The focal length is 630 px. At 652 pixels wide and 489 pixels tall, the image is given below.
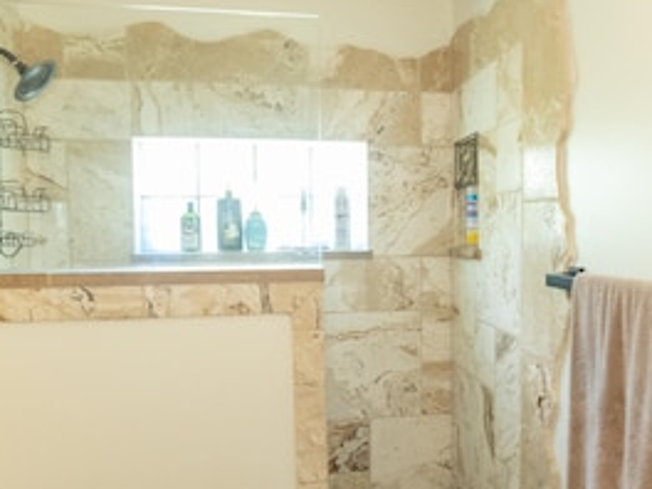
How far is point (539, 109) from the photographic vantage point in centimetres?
168

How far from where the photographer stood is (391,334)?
2.51 m

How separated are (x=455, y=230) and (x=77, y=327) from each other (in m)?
1.43

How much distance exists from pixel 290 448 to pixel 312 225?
2.23 feet

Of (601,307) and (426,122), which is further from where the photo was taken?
(426,122)

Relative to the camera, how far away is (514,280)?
1863 mm

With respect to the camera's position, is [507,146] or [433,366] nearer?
[507,146]

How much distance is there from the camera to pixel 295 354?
5.39ft

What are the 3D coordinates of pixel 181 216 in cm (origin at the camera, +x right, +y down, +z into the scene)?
(-43, -8, 207)

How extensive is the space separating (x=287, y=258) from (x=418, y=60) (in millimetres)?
1149

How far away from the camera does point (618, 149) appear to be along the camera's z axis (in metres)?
1.29

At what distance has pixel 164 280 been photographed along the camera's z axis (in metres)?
1.65

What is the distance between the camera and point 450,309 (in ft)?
8.27

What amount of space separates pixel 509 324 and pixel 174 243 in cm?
107

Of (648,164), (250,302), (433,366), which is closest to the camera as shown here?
(648,164)

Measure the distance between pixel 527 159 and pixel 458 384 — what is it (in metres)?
1.05

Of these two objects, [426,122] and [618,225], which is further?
[426,122]

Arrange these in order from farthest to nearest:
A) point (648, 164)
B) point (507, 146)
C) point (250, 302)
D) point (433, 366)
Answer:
point (433, 366)
point (507, 146)
point (250, 302)
point (648, 164)

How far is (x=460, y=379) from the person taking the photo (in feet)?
7.94

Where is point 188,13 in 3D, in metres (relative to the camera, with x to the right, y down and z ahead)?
(-0.40, -0.71, 2.10)

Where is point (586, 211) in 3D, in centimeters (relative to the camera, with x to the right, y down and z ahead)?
(63, -8, 143)

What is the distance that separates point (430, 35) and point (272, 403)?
5.39 feet

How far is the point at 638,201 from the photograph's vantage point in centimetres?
121
